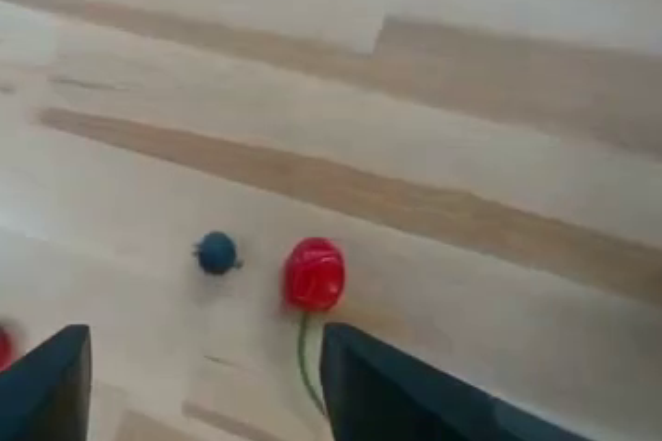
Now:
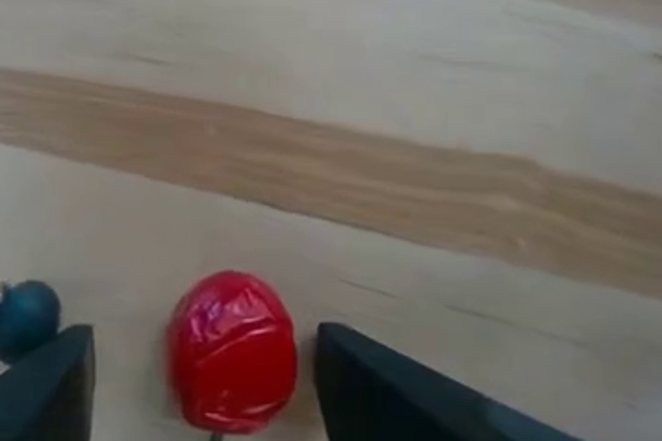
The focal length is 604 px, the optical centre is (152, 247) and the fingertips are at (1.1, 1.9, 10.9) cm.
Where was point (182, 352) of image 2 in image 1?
[291, 271]
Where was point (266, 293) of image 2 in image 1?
[332, 248]
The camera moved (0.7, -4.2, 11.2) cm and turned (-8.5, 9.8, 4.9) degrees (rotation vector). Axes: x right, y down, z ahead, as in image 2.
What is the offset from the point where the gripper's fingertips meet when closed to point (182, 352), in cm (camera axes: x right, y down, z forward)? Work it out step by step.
Same point in image 1: (291, 271)
Lens distortion: small
Corrected for the turn = (291, 271) rotated by (8.5, -9.8, -4.9) degrees = (184, 174)
Disparity in y = 174 - 352 = -178 px
Pixels from centre = 174 - 247 = -73 px
Depth = (focal length × move down - pixels from centre × move ahead) / disparity = (604 × (-4.2) - (-73) × 11.2) / (-178) = (-2536.8 - (-817.6)) / (-178) = -1719.2 / (-178) = 9.7 cm
Right of the camera = (x - centre x) × depth / focal length = (182 - 152) × 9.7 / 604 = 0.5 cm
Down from the camera = (y - centre y) × depth / focal length = (352 - 247) × 9.7 / 604 = 1.7 cm
From the fingertips = (right, down, depth) - fingertips = (0.5, 1.7, 9.7) - (1.1, 1.9, 10.9) = (-0.6, -0.2, -1.2) cm
Would the fingertips close on that exact spot? yes
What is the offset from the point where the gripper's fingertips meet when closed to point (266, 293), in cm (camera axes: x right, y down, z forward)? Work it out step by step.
Same point in image 1: (332, 248)
Lens distortion: small
Corrected for the turn = (332, 248) rotated by (8.5, -9.8, -4.9) degrees = (221, 148)
Disparity in y = 148 - 293 = -145 px
Pixels from centre = 148 - 247 = -99 px
Depth = (focal length × move down - pixels from centre × move ahead) / disparity = (604 × (-4.2) - (-99) × 11.2) / (-145) = (-2536.8 - (-1108.8)) / (-145) = -1428 / (-145) = 9.8 cm
Right of the camera = (x - centre x) × depth / focal length = (266 - 152) × 9.8 / 604 = 1.8 cm
Down from the camera = (y - centre y) × depth / focal length = (293 - 247) × 9.8 / 604 = 0.7 cm
From the fingertips = (right, down, depth) - fingertips = (1.8, 0.7, 9.8) - (1.1, 1.9, 10.9) = (0.7, -1.2, -1.1) cm
Would the fingertips close on that exact spot? maybe
